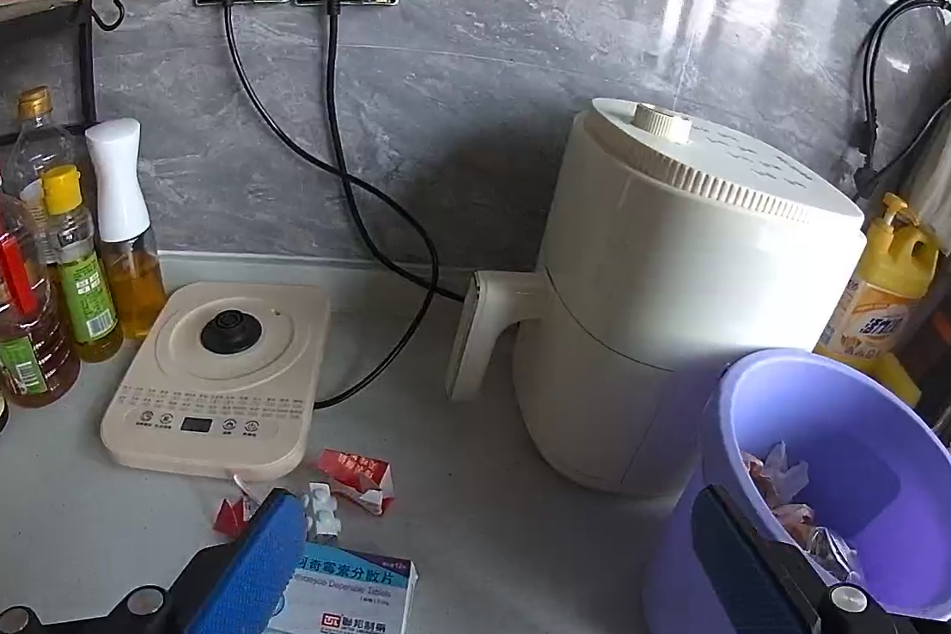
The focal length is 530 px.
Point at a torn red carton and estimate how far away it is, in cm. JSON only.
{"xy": [364, 479], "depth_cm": 35.9}
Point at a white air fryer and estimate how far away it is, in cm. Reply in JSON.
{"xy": [693, 250], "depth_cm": 26.8}
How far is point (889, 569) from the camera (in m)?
0.260
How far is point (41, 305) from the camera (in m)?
0.321
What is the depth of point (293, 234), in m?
0.484
